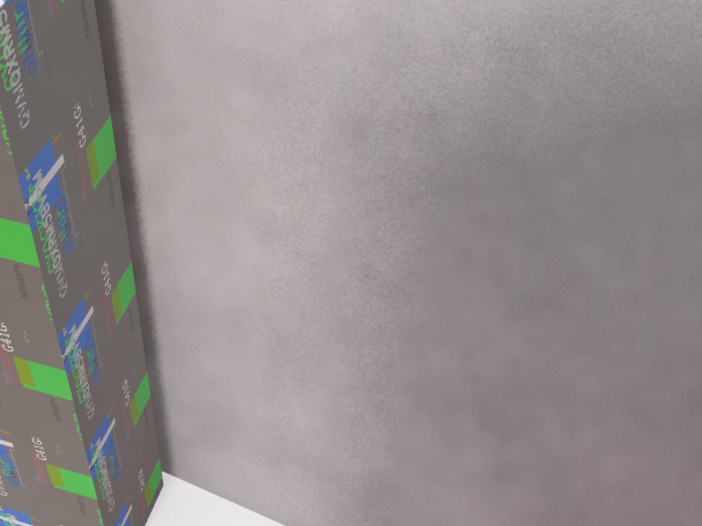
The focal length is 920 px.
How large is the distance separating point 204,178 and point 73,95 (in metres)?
0.056

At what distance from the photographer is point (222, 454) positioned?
0.423 metres

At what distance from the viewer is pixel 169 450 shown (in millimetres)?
441

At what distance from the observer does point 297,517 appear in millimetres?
433

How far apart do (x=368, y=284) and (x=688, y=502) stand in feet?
0.423

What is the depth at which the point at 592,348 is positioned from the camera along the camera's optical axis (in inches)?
11.27

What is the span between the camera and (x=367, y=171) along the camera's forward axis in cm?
27.4

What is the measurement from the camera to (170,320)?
1.205 feet

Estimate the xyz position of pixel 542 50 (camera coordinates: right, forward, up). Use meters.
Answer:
(0.046, 0.227, 0.051)

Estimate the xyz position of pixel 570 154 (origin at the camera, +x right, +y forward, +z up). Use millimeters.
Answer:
(57, 243, 28)

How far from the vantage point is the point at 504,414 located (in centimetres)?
32.3

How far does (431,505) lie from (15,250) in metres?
0.203

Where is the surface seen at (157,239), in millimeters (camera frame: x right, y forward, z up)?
(-71, 336, 9)

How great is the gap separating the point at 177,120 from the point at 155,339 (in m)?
0.121

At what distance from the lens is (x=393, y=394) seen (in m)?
0.341

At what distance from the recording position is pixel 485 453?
34.3cm
